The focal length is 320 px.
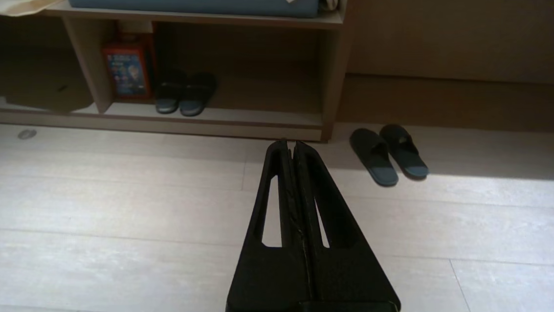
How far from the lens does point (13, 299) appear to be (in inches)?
27.07

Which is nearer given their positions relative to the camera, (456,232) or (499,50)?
(456,232)

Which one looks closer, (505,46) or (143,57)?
(143,57)

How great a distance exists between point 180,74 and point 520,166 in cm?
130.5

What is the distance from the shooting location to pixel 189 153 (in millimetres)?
1081

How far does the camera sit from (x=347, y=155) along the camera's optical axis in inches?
44.17

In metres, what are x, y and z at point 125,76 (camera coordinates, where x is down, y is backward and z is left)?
(-0.288, -1.115, 0.546)

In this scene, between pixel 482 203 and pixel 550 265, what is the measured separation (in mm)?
221

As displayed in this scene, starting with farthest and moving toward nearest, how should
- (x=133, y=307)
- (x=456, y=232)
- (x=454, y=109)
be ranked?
(x=454, y=109) > (x=456, y=232) > (x=133, y=307)

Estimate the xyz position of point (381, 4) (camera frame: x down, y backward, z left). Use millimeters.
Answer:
(-630, -1325, -433)

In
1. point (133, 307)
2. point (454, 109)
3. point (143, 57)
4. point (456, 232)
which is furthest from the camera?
point (454, 109)

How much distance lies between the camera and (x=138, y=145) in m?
1.094

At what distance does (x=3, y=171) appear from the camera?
0.971 meters

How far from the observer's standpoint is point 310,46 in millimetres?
1419

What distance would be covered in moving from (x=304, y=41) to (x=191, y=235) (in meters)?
0.981

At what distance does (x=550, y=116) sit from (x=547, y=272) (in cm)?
82.8

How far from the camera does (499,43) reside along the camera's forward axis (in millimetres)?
1416

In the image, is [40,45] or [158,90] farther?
[40,45]

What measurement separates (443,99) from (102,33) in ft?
4.532

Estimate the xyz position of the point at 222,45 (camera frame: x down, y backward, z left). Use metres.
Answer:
(-0.501, -1.431, 0.248)

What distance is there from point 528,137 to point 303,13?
1.015m

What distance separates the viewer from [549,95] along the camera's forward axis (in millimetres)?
1466

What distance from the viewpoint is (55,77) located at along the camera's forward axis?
1.255 metres
